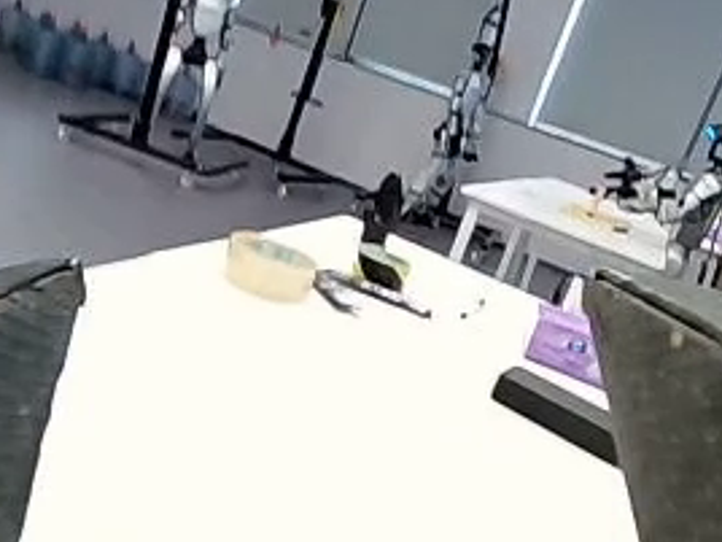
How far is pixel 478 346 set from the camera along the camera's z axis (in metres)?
1.001

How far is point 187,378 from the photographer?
647 mm

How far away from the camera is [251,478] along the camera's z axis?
0.556 metres

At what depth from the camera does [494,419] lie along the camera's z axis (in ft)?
2.668

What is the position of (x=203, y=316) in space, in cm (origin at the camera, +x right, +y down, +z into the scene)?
(-14.9, 4.3, 76.9)

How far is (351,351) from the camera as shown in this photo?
82.7 centimetres

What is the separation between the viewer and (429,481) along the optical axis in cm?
65.1

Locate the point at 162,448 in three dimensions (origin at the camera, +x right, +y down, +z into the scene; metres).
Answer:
(-0.133, 0.119, 0.548)

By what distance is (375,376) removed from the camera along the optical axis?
2.626 ft

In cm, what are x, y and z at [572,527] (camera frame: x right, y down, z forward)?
(17.2, 20.8, 67.2)

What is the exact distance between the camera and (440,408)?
2.569ft

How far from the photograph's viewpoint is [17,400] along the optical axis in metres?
0.085
